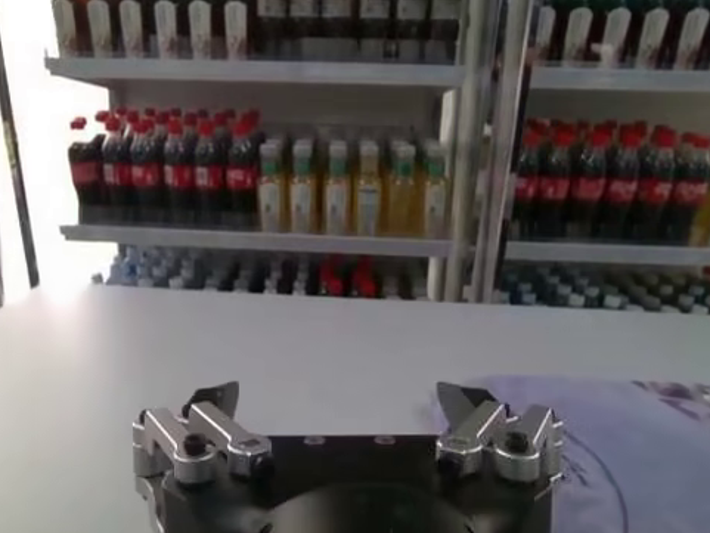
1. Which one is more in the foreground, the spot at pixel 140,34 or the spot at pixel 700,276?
The spot at pixel 140,34
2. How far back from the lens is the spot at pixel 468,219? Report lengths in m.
Approximately 1.049 m
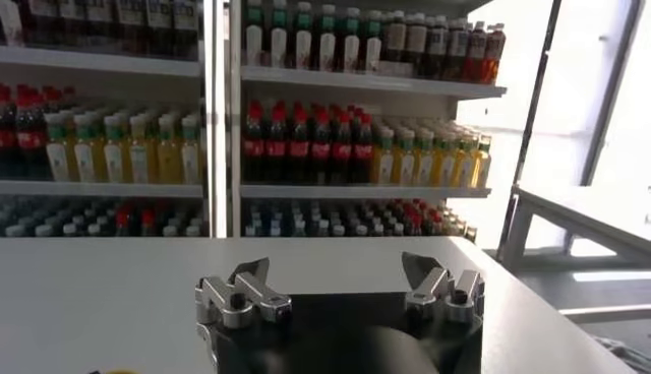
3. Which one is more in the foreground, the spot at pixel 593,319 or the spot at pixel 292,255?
The spot at pixel 292,255
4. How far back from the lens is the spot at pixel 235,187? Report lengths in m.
Approximately 1.012 m
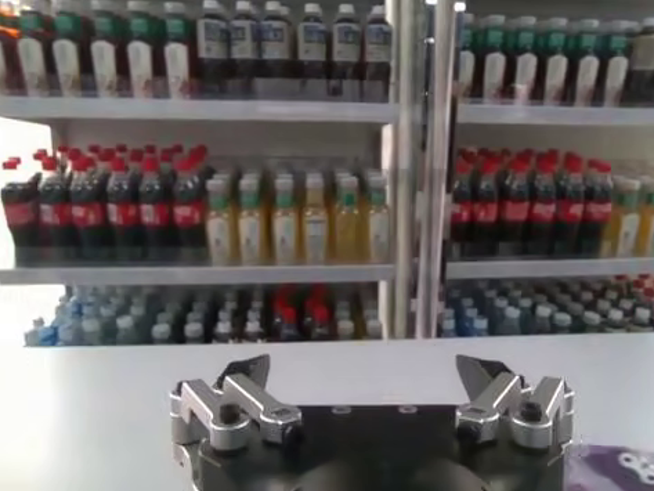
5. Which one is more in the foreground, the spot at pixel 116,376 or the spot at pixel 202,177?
The spot at pixel 116,376
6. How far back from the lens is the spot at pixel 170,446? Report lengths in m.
Approximately 0.354 m
